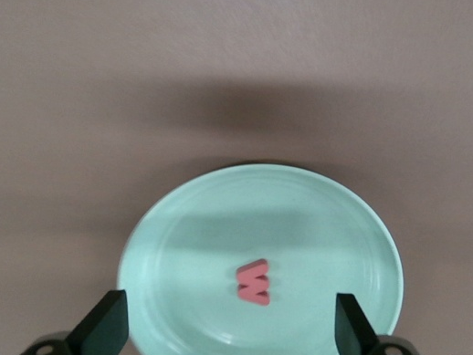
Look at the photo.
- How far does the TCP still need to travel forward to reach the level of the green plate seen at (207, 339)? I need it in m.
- 0.106 m
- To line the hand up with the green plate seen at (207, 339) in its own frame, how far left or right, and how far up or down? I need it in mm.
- left by 28 mm, down by 85 mm
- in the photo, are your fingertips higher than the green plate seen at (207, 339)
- yes
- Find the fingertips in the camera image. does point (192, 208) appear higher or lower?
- higher
